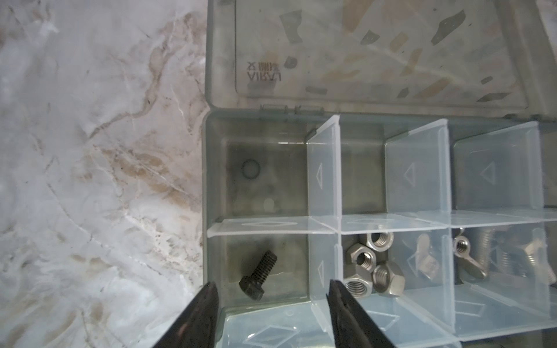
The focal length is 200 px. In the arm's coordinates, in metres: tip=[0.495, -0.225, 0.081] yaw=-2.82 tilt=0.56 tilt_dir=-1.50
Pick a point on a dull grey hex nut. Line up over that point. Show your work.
Dull grey hex nut: at (387, 276)
Where the gripper would land: (264, 258)
Gap right in the image ≈ 0.093 m
Gap up in the image ≈ -0.014 m
Image right, in the arm's axes = (cos(yaw), sin(yaw)) = (cos(-2.82), sin(-2.82)) = (-0.949, -0.316)
Image up, in the arm's axes = (-sin(yaw), cos(yaw)) = (0.316, -0.949)
Move = gap right × image right + gap up × image up = 0.093 × (-0.949, -0.316) + (-0.014) × (0.316, -0.949) = (-0.093, -0.016) m
New position = tip + move = (0.495, -0.225) + (-0.093, -0.016) = (0.402, -0.241) m
Distance to move = √((-0.093)² + (-0.016)²) = 0.094 m
Lined up already (within 0.02 m)? 0.094 ≥ 0.02, so no
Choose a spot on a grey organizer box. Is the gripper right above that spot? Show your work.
Grey organizer box: at (409, 167)
Where the gripper would land: (264, 258)
Gap right in the image ≈ 0.106 m
Gap up in the image ≈ 0.063 m
Image right, in the arm's axes = (cos(yaw), sin(yaw)) = (cos(-2.82), sin(-2.82)) = (-0.949, -0.316)
Image up, in the arm's axes = (-sin(yaw), cos(yaw)) = (0.316, -0.949)
Move = gap right × image right + gap up × image up = 0.106 × (-0.949, -0.316) + 0.063 × (0.316, -0.949) = (-0.081, -0.093) m
New position = tip + move = (0.495, -0.225) + (-0.081, -0.093) = (0.414, -0.318) m
Distance to move = √((-0.081)² + (-0.093)²) = 0.123 m
Lined up (within 0.02 m)? 0.123 ≥ 0.02, so no
